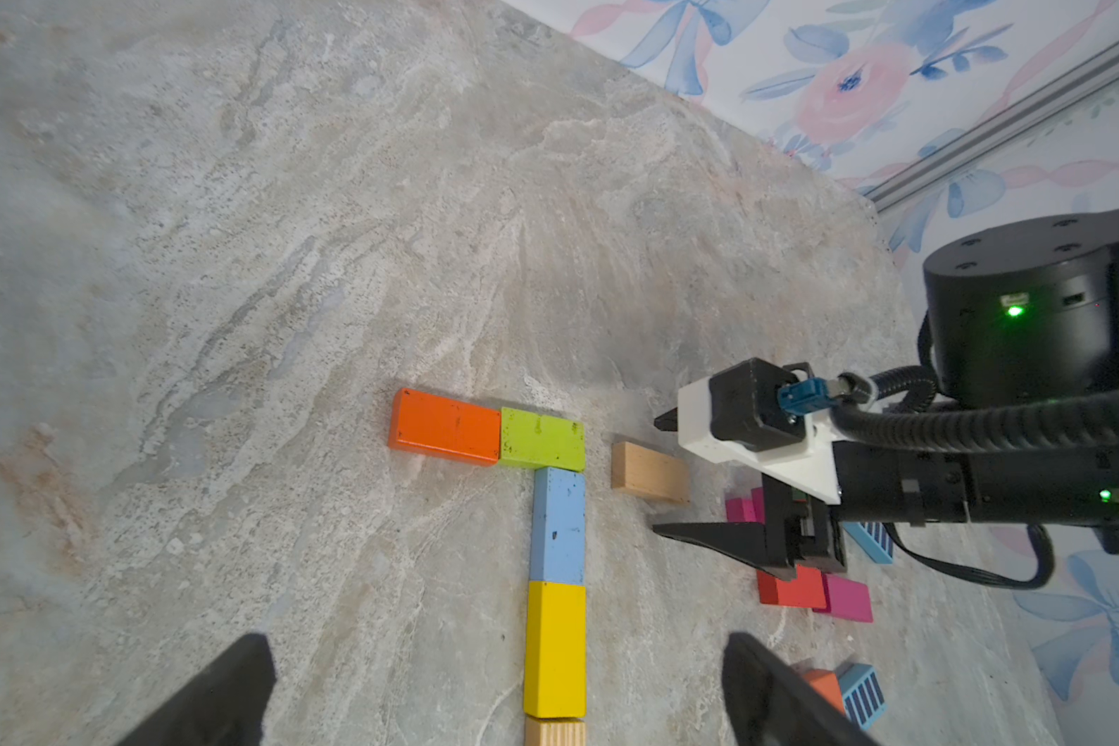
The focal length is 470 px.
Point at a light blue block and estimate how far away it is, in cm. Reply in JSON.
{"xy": [558, 485], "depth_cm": 28.3}
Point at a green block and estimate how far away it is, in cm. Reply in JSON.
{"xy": [539, 441], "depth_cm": 28.6}
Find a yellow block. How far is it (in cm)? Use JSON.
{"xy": [553, 661], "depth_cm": 24.9}
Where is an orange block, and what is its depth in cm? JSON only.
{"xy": [441, 426], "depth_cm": 25.8}
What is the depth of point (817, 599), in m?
0.37
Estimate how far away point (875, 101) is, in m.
0.61
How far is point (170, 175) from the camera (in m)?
0.24
